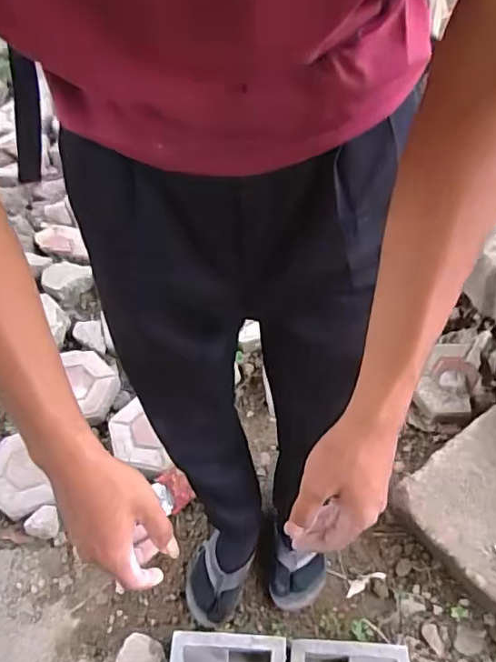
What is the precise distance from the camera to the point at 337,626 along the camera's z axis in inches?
38.95

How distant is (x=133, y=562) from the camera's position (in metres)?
0.43

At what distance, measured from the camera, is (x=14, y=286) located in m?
0.39

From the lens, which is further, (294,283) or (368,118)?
(294,283)

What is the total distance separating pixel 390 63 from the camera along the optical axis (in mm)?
463

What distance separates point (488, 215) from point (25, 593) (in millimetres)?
1085

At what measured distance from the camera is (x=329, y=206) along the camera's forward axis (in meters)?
0.52

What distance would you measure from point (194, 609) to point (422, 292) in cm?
85.4

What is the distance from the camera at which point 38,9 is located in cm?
27.3

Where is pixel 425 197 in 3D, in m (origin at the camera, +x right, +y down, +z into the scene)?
(0.116, -0.084, 0.384)

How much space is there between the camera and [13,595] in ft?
3.38

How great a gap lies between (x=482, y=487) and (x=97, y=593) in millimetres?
791

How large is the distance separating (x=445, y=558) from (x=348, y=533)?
73.6 cm

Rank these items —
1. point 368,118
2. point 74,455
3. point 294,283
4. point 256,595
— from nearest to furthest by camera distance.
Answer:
1. point 74,455
2. point 368,118
3. point 294,283
4. point 256,595

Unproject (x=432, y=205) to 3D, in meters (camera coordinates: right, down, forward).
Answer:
(0.120, -0.078, 0.380)

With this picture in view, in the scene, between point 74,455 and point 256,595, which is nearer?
point 74,455

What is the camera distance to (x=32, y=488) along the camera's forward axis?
1139 millimetres

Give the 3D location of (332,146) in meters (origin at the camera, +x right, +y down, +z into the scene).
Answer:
(0.071, -0.153, 0.501)

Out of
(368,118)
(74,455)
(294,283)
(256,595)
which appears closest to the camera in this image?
(74,455)

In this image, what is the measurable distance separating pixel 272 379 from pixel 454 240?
1.354ft

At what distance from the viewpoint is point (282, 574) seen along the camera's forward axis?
1.01 meters

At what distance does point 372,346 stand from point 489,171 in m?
0.14
